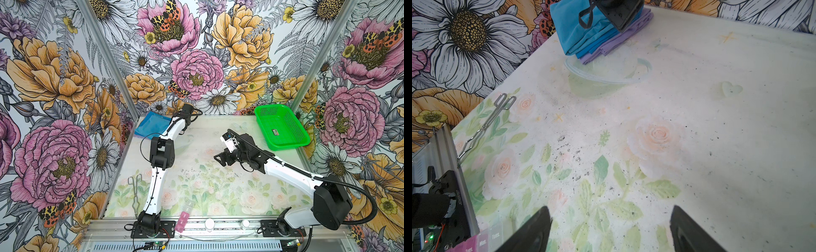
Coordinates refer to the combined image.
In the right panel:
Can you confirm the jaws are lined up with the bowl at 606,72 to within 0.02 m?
No.
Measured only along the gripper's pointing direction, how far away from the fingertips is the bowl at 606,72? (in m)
0.344 m.
